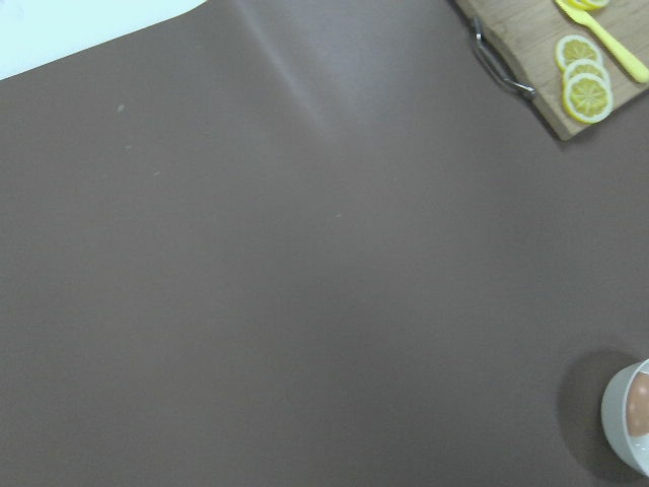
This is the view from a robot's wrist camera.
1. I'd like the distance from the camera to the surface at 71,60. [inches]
about 18.4 in
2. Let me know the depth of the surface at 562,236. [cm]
about 49.2 cm
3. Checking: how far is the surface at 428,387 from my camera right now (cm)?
about 43.2 cm
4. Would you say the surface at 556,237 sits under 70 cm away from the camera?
yes
